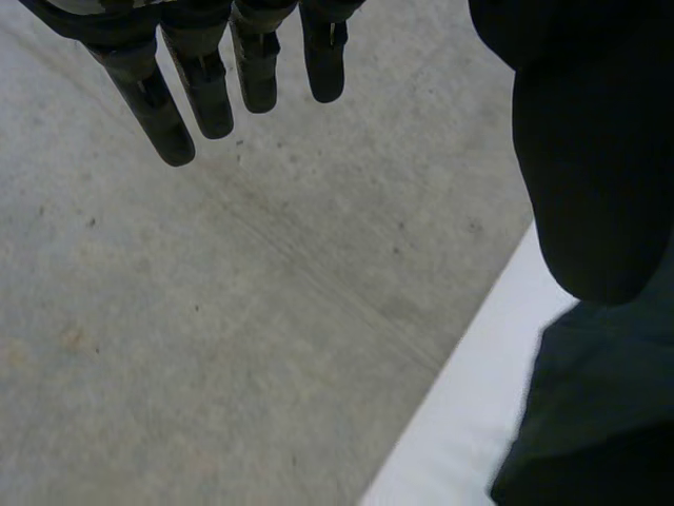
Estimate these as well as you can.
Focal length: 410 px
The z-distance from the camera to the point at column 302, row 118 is 24.3 in.
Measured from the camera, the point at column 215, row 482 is 19.5 in away.
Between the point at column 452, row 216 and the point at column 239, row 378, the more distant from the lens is the point at column 452, row 216.
